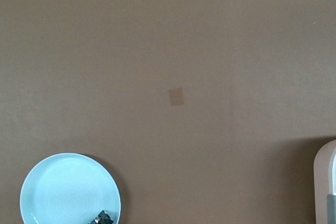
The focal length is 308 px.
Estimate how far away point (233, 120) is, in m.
0.532
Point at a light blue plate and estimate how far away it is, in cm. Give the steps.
Position in the image: (53, 194)
Opposite edges: (20, 204), (120, 204)
Span in pixels = 120 - 20 = 100 px
Physical span ≈ 18.3 cm
Depth = focal length · physical span / span in pixels = 308 · 18.3 / 100 = 56.4 cm
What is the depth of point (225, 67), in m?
0.527
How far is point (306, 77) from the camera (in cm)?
51.9
